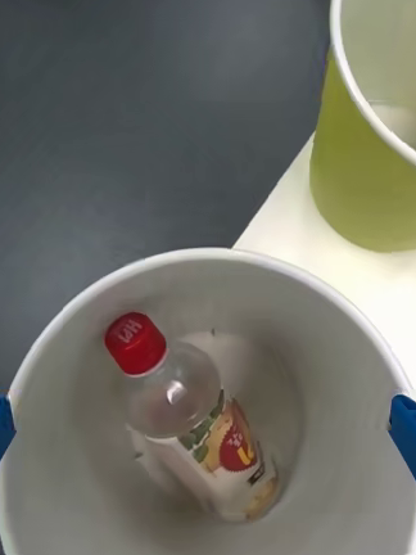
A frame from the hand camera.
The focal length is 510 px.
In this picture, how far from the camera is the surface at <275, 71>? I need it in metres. 1.334 m
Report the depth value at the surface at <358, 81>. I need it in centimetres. 44.8 cm
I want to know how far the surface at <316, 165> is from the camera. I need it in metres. 0.438 m
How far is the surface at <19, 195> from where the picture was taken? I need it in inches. 50.6 in
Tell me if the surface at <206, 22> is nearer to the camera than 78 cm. no
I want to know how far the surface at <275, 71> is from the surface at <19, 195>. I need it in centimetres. 74.7 cm
